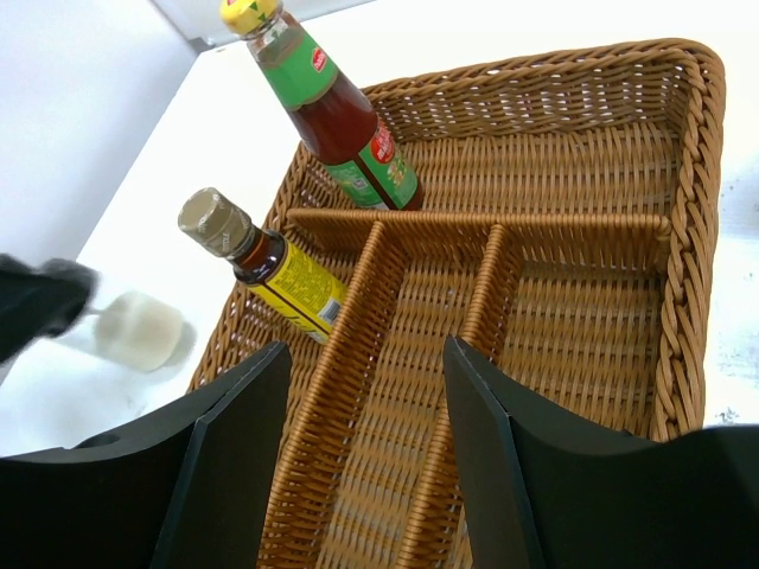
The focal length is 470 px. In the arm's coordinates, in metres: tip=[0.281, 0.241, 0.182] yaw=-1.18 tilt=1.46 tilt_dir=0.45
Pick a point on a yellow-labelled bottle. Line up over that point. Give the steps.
Yellow-labelled bottle: at (273, 267)
Spot straight below the gripper: (499, 450)
Gap right in the image ≈ -0.087 m
Gap up in the image ≈ 0.090 m
Image right, in the arm's axes = (cos(yaw), sin(yaw)) = (cos(-1.18), sin(-1.18)) = (0.381, -0.925)
Image up, in the arm's axes = (-sin(yaw), cos(yaw)) = (0.925, 0.381)
Move = gap right * image right + gap up * image up = -0.087 * (0.381, -0.925) + 0.090 * (0.925, 0.381) = (0.050, 0.115) m
New position = tip + move = (0.281, 0.241) + (0.050, 0.115) = (0.331, 0.356) m
Length of the move = sqrt(0.050^2 + 0.115^2) = 0.125 m
Lined up before moving (within 0.02 m)? 0.125 >= 0.02, so no
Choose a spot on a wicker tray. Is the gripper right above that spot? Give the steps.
Wicker tray: at (557, 249)
Spot straight below the gripper: (499, 450)
Gap right in the image ≈ 0.058 m
Gap up in the image ≈ 0.103 m
Image right, in the arm's axes = (cos(yaw), sin(yaw)) = (cos(-1.18), sin(-1.18)) = (0.381, -0.925)
Image up, in the arm's axes = (-sin(yaw), cos(yaw)) = (0.925, 0.381)
Move = gap right * image right + gap up * image up = 0.058 * (0.381, -0.925) + 0.103 * (0.925, 0.381) = (0.117, -0.014) m
New position = tip + move = (0.281, 0.241) + (0.117, -0.014) = (0.398, 0.227) m
Length of the move = sqrt(0.117^2 + (-0.014)^2) = 0.118 m
Lined up (within 0.02 m)? 0.118 >= 0.02, so no
